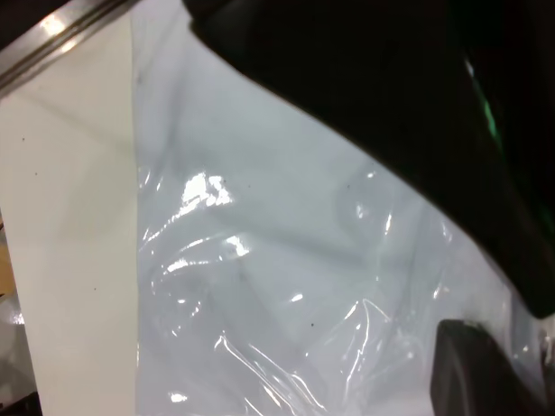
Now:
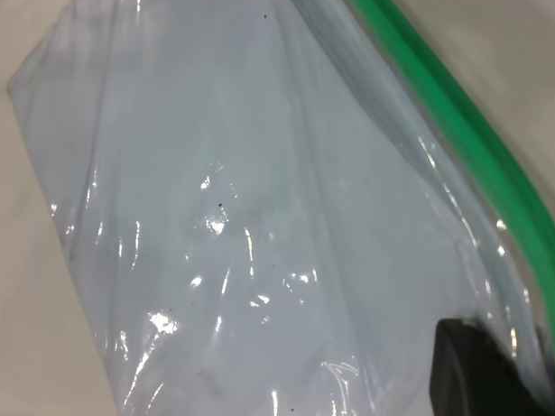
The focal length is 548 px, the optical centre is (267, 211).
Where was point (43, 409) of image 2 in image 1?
out of view
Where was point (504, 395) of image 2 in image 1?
on the gripper
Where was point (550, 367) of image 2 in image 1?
on the gripper
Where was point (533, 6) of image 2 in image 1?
out of view
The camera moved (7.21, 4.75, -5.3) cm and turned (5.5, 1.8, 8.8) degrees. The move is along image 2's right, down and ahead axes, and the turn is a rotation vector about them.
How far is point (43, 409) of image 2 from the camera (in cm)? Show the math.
In image 1: out of view, so can't triangulate
Depth ≈ 30.0 cm
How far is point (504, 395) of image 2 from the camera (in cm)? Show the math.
In image 1: it moves with the camera, so can't triangulate
Depth ≈ 9.3 cm
